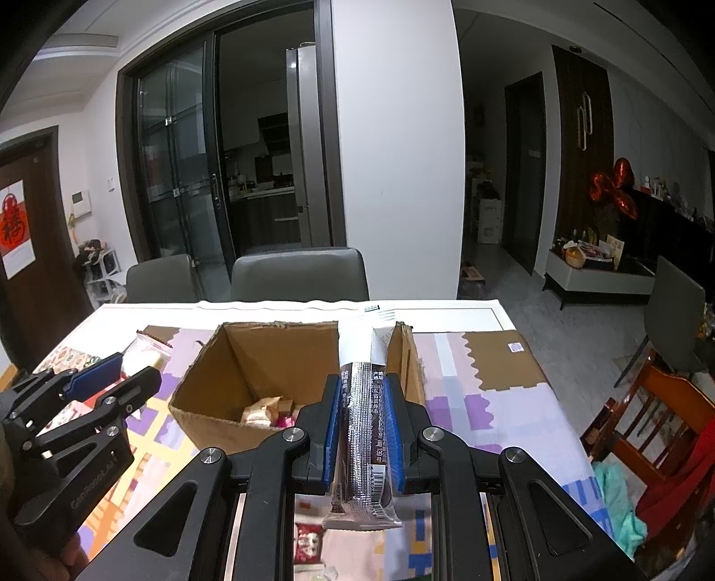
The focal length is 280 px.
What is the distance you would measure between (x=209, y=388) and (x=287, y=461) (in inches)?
10.68

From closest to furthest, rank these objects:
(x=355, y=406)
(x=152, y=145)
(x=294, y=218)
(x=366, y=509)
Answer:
(x=366, y=509) < (x=355, y=406) < (x=152, y=145) < (x=294, y=218)

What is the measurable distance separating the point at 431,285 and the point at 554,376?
0.94 metres

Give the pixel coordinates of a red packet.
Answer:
(308, 543)

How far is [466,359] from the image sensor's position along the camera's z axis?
1.527 feet

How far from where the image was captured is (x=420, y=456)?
0.07m

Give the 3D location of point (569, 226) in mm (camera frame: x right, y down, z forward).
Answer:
(1827, -718, 1844)

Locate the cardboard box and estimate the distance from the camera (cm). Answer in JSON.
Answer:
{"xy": [210, 384], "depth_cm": 28.0}

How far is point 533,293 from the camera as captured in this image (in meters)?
2.12

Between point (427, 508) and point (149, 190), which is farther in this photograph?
point (149, 190)

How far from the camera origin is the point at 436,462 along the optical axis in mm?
66

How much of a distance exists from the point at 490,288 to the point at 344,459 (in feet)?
8.02

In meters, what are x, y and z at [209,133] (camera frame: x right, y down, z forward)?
(-0.873, -0.998, 1.170)

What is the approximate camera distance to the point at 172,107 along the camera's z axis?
1.07 meters

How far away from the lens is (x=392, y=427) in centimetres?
8.1

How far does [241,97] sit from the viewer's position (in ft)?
8.38

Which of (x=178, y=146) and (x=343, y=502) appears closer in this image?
(x=343, y=502)

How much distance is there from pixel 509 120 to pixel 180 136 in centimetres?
322.9

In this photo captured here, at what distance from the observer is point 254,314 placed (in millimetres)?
644

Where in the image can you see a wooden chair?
(662, 424)
